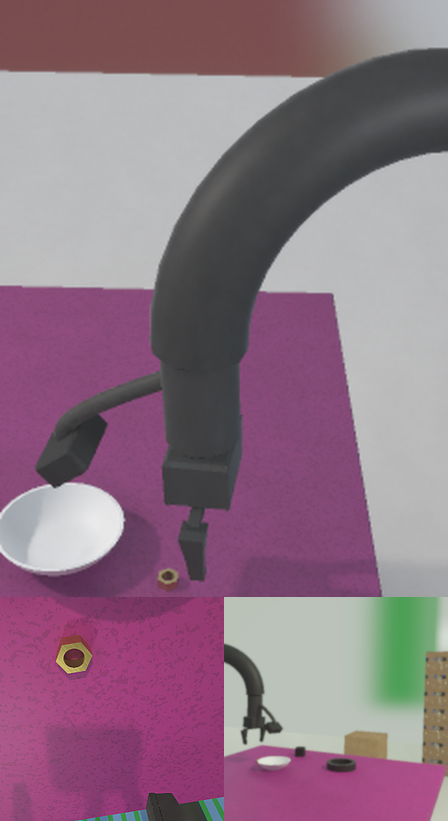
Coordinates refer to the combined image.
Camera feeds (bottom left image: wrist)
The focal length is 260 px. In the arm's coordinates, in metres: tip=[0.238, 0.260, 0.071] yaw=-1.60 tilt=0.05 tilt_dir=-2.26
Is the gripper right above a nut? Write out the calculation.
Nut: at (75, 663)
Going straight down, the gripper lands at: (58, 704)
Error right in the image ≈ 0.011 m
Error up in the image ≈ 0.030 m
Image right, in the arm's axes = (cos(yaw), sin(yaw)) = (cos(-1.60), sin(-1.60)) = (-0.029, -1.000)
Image up, in the arm's axes = (-sin(yaw), cos(yaw)) = (1.000, -0.029)
Move = error right × image right + error up × image up = 0.011 × (-0.029, -1.000) + 0.030 × (1.000, -0.029) = (0.030, -0.012) m
Target = tip + move = (0.238, 0.260) + (0.030, -0.012) = (0.268, 0.248) m
Length of the move = √(0.030² + (-0.012)²) = 0.032 m
Lined up (within 0.02 m)? 0.032 ≥ 0.02, so no
